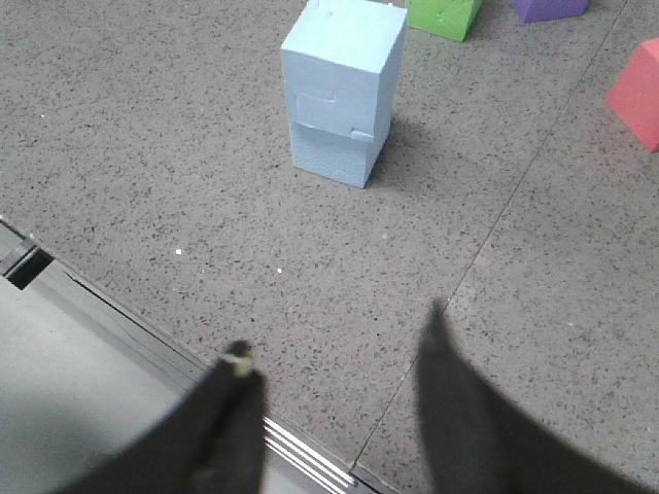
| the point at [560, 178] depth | 39 centimetres |
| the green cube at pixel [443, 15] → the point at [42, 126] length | 36 centimetres |
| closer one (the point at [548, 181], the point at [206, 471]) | the point at [206, 471] |
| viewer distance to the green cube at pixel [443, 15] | 46 centimetres |
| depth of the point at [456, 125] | 42 centimetres |
